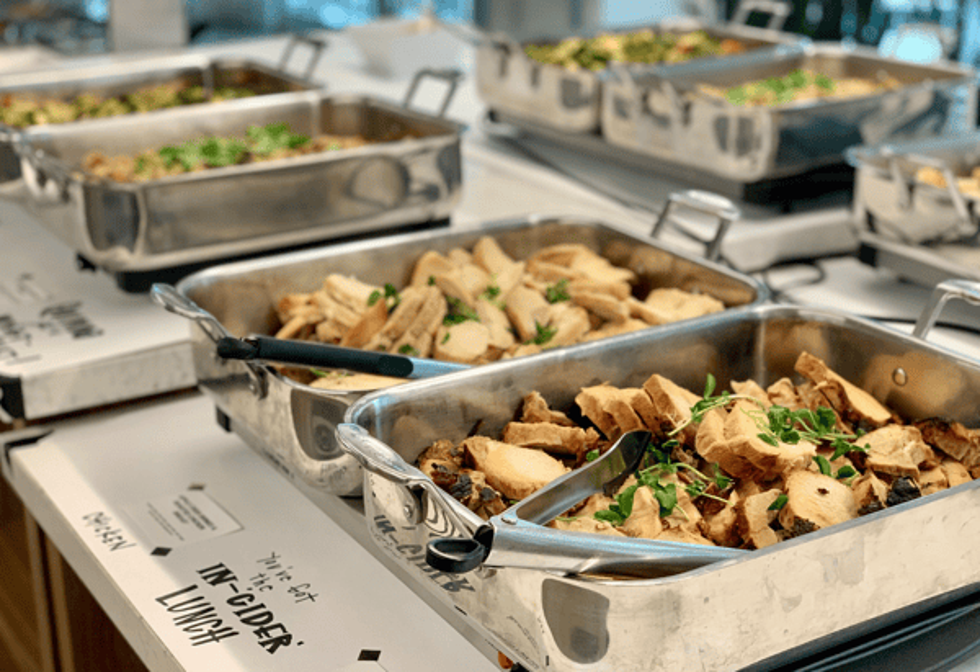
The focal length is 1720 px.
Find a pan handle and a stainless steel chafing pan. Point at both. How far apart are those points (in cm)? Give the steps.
Pan handle: pixel (397, 471), depth ~ 94.5 cm
Stainless steel chafing pan: pixel (381, 260), depth ~ 142.2 cm
Gap in the image plane ~ 14.2 cm
Depth gap = 142.2 - 94.5 = 47.7 cm
Total distance = sqrt(gap in the image plane**2 + depth gap**2) = sqrt(14.2**2 + 47.7**2) = 49.8 cm
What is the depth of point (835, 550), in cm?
92.7
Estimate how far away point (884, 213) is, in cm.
156.4
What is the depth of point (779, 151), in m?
1.74
